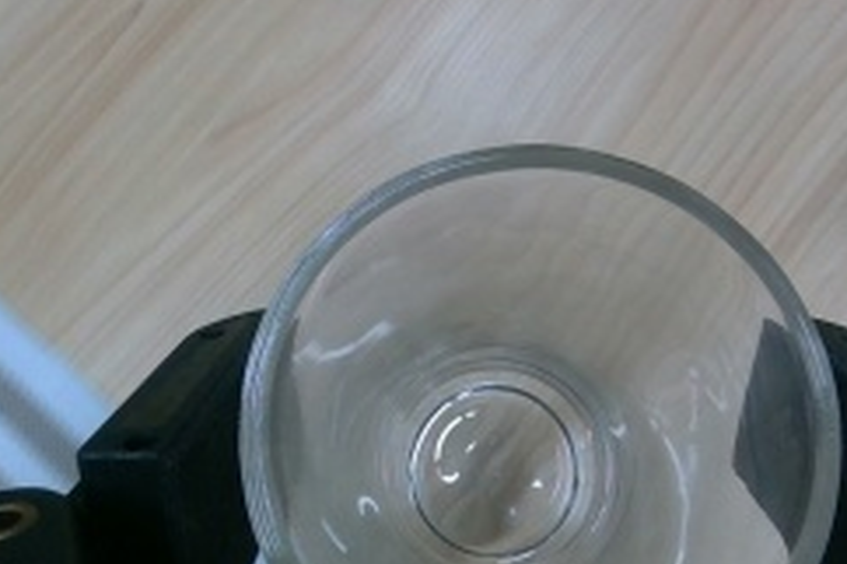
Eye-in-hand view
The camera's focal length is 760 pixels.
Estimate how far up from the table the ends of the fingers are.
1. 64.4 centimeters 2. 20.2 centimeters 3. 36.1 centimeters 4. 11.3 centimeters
4.
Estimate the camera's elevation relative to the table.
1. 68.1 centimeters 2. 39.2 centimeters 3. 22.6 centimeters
3.
